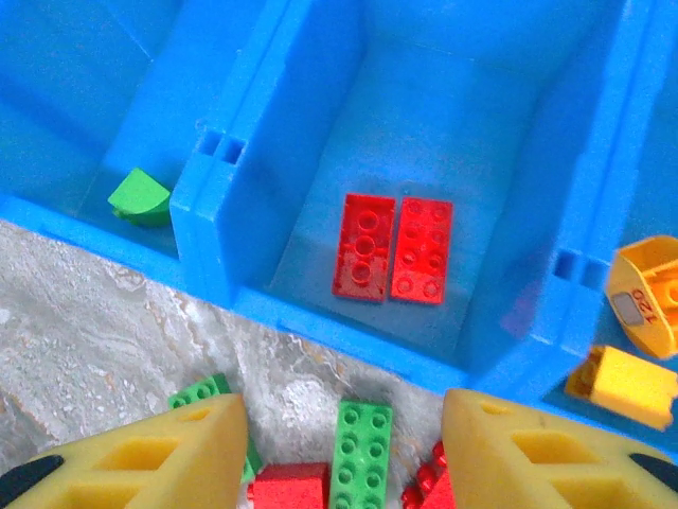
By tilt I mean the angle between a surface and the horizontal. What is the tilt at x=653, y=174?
1°

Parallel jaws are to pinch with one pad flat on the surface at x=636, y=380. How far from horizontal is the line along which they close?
89°

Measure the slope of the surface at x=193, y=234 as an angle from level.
59°

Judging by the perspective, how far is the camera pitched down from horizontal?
78°

